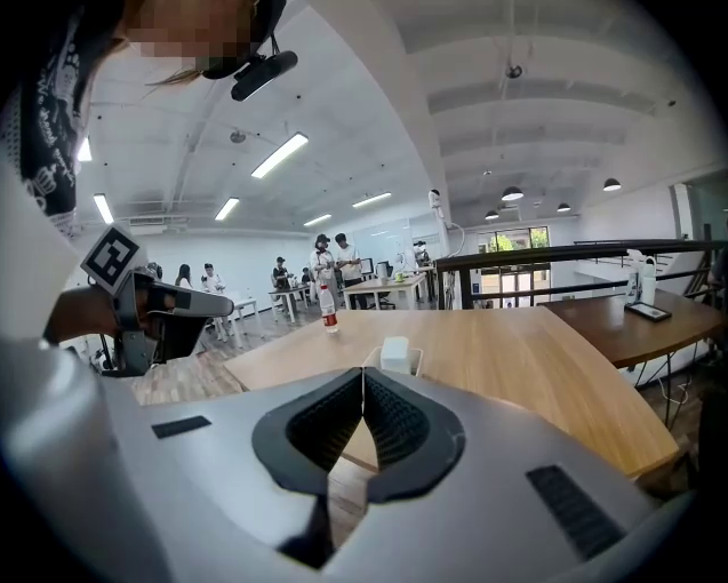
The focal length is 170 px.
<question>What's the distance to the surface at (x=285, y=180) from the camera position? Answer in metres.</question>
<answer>Around 3.724 m.</answer>
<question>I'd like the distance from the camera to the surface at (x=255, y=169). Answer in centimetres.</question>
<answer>Around 203.4 cm.</answer>
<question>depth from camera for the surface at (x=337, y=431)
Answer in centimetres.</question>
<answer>Around 8.2 cm.</answer>
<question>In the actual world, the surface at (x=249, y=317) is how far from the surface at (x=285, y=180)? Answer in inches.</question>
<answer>Around 159.6 in.</answer>
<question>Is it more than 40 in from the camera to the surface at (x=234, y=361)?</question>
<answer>No.</answer>
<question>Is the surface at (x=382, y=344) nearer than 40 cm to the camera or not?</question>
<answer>No.</answer>
